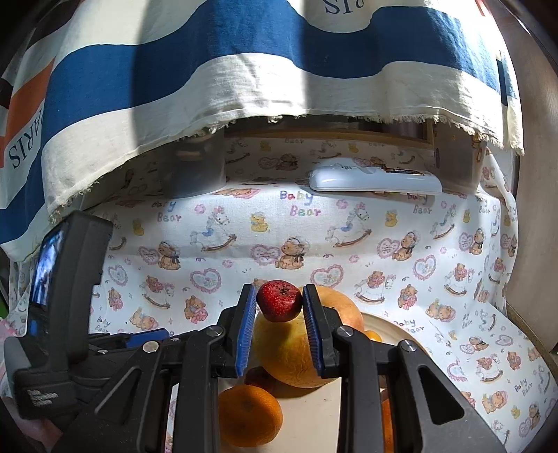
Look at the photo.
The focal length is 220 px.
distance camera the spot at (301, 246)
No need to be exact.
About 8 inches.
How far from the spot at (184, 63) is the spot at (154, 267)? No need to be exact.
About 8 inches.
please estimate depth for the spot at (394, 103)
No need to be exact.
About 5 inches.
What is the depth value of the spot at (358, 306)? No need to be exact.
About 9 inches.
